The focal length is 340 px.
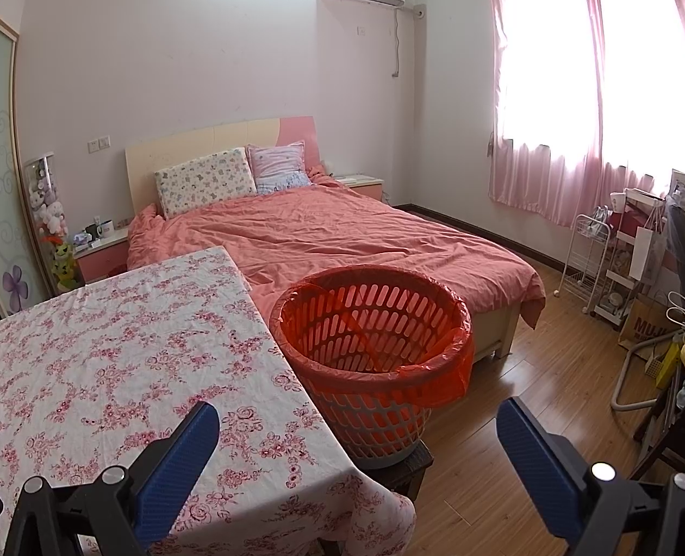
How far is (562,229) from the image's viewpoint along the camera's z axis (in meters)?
2.078

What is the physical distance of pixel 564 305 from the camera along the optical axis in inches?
68.08

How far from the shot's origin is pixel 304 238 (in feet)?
4.902

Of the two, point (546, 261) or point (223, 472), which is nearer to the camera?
point (223, 472)

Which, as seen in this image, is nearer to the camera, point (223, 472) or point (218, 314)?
point (223, 472)

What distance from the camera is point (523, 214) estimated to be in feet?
7.727

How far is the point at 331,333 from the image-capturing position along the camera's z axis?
1.951 ft

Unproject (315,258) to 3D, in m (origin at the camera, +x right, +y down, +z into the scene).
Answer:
(-0.101, -0.075, 1.264)

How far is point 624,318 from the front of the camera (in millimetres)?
1436

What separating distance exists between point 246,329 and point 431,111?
3.113 m

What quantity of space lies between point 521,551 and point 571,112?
2.461m

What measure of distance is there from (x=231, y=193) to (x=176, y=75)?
1041 mm

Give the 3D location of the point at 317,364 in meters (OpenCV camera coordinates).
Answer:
(-0.028, 0.095, 0.363)

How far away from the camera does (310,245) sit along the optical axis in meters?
1.386

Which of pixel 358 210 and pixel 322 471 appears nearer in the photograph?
pixel 322 471

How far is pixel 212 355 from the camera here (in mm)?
367

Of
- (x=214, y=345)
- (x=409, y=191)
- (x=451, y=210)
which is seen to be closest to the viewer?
(x=214, y=345)

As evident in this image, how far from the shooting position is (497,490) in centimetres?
80.9

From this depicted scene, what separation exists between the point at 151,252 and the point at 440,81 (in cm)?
277.2

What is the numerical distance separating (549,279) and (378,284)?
80.06 inches

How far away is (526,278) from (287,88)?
2258mm

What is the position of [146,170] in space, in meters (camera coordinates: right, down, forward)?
(-1.359, -0.774, 1.962)

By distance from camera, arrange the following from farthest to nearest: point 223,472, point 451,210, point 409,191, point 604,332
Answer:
point 409,191
point 451,210
point 604,332
point 223,472
